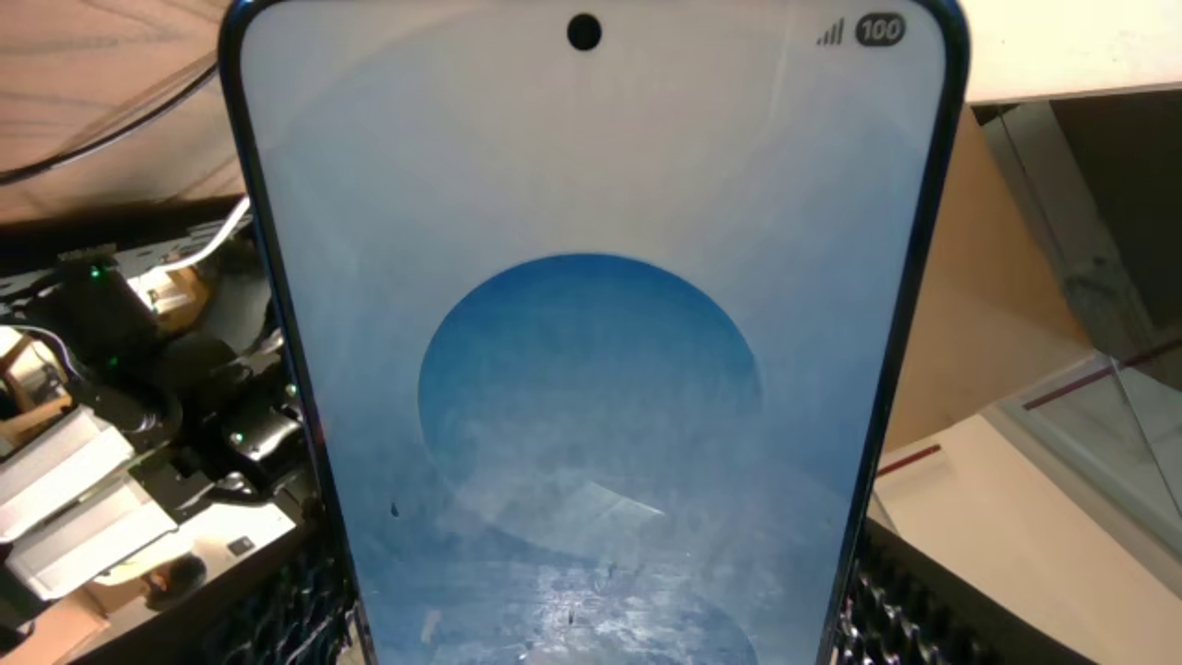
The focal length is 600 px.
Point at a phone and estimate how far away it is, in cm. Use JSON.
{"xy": [597, 193], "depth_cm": 6.8}
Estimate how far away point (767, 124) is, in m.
0.065
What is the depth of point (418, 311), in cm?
7.4
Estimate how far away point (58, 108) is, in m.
0.300
